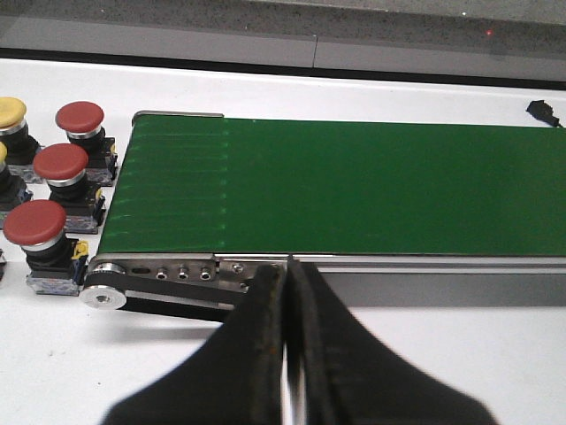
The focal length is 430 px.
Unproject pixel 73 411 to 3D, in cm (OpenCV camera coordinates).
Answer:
(-13.5, 14.0, 28.1)

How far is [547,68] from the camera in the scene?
0.586m

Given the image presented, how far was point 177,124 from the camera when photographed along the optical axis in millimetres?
379

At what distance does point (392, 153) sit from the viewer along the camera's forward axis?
0.376 metres

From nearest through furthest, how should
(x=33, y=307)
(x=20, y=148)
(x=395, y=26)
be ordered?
(x=33, y=307), (x=20, y=148), (x=395, y=26)

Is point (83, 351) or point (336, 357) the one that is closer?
point (336, 357)

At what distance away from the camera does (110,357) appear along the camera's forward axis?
1.006 feet

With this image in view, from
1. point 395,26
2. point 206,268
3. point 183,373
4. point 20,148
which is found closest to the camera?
point 183,373

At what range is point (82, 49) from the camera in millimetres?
548

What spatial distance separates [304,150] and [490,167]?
0.159 metres

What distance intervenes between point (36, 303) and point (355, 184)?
261 mm

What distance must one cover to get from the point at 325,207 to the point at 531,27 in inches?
15.91

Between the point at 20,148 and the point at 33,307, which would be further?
the point at 20,148

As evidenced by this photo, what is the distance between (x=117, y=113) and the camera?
48.8cm

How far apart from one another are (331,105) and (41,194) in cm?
32.9

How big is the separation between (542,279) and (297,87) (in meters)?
0.344

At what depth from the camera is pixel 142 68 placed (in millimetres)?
552

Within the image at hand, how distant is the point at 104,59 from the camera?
0.555 meters

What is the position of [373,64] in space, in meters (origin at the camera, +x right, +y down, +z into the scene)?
(0.118, -0.169, 0.573)

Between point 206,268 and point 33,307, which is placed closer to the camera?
point 206,268

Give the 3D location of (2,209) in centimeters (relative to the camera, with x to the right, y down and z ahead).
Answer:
(-22.8, 1.3, 35.4)

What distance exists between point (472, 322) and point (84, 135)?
13.85 inches

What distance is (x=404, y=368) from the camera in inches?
2.69
